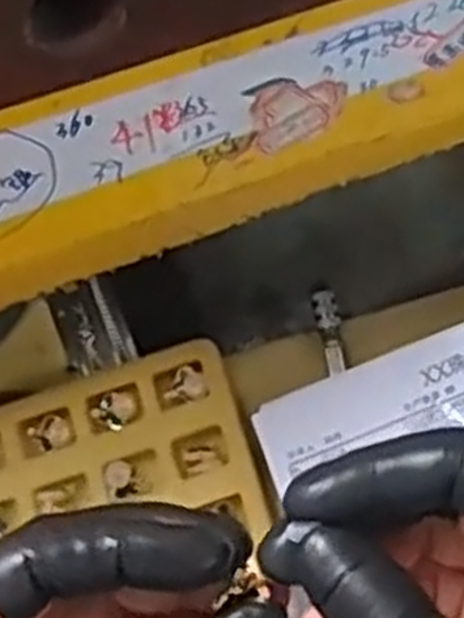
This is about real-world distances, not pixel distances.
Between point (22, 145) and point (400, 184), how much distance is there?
0.208 meters

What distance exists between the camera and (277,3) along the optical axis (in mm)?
220

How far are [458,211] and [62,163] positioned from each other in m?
0.210

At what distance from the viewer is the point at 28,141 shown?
0.843ft

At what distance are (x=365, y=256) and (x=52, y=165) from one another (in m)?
0.188

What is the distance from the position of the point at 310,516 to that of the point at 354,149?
0.377 feet

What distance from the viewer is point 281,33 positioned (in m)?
0.251

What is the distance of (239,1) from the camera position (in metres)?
0.216

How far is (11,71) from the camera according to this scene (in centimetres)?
21.3

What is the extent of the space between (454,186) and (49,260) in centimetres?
19.4

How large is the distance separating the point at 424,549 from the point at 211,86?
142 millimetres

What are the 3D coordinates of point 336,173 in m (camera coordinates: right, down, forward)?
(0.034, -0.044, 0.317)

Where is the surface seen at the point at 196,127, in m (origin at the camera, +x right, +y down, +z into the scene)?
(-0.010, -0.050, 0.273)

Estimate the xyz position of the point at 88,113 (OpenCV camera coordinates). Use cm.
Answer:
(-3.6, -5.0, 25.4)

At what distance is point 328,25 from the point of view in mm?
253

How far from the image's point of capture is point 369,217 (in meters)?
0.424

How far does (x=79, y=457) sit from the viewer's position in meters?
0.374

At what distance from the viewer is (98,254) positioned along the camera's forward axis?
1.020 feet
